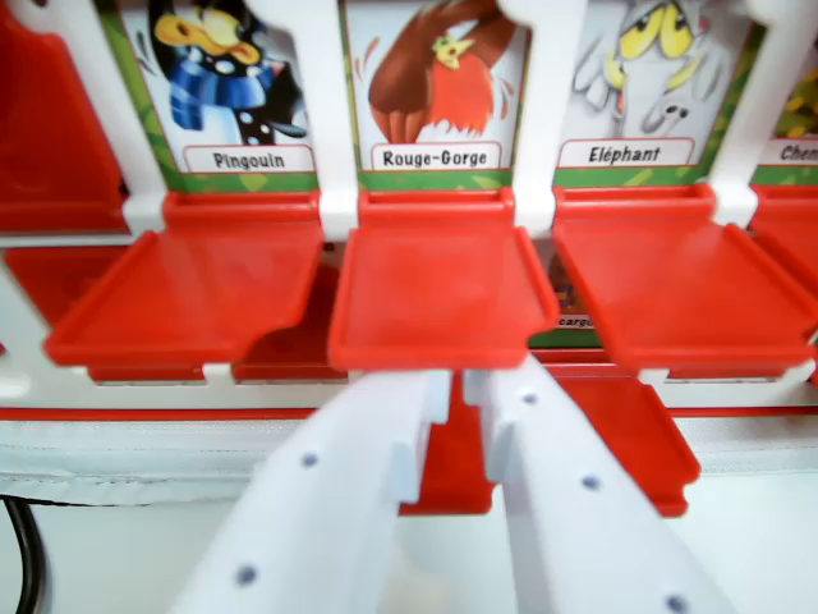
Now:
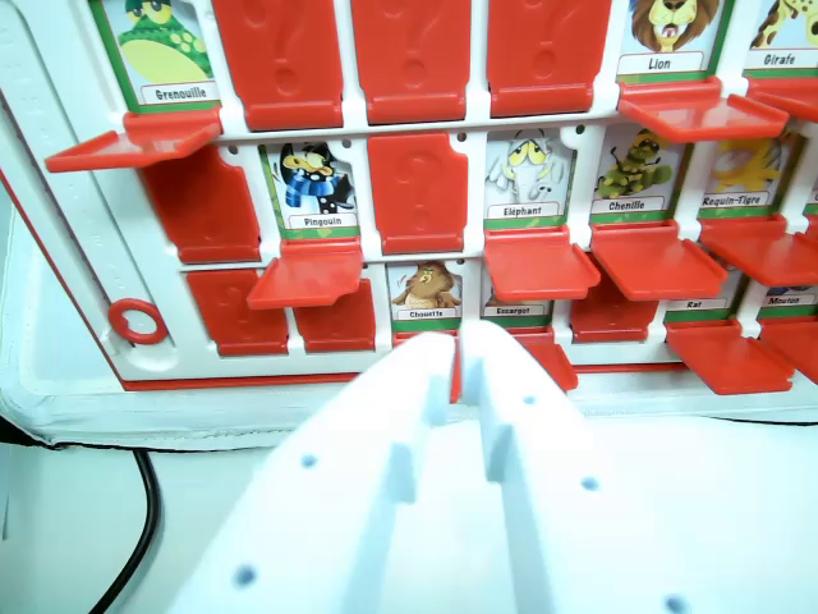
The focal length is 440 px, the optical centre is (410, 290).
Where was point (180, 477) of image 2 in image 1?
[68, 534]
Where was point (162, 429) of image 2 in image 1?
[31, 471]
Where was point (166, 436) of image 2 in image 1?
[42, 479]
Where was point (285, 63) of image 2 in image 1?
out of view
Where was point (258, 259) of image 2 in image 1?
[125, 229]
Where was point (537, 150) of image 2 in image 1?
[679, 26]
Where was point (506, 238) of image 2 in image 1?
[596, 206]
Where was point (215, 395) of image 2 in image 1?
[102, 431]
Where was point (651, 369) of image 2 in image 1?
[769, 412]
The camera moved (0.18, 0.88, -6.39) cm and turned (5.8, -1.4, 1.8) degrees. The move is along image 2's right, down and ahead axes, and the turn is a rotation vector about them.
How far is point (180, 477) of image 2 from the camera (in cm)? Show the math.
In image 1: (68, 534)
Lens distortion: small
With the camera's turn undone = (68, 534) rotated by (-5.8, 1.4, -1.8) degrees = (72, 602)
Shift in y = 602 - 477 = 125 px
Pixels from centre = 602 - 290 = 312 px
Depth = (focal length * move down - pixels from centre * move ahead) / shift = (440 * 0.88 - 312 * (-6.39)) / 125 = (387.2 - (-1993.68)) / 125 = 2380.88 / 125 = 19.0 cm
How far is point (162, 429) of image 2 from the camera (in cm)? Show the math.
In image 1: (31, 471)
Lens distortion: small
With the camera's turn undone = (31, 471) rotated by (-5.8, 1.4, -1.8) degrees = (38, 533)
Shift in x = 38 - 162 = -124 px
Pixels from centre = 38 - 410 = -372 px
Depth = (focal length * move right - pixels from centre * move ahead) / shift = (440 * 0.18 - (-372) * (-6.39)) / (-124) = (79.2 - 2377.08) / (-124) = -2297.88 / (-124) = 18.5 cm
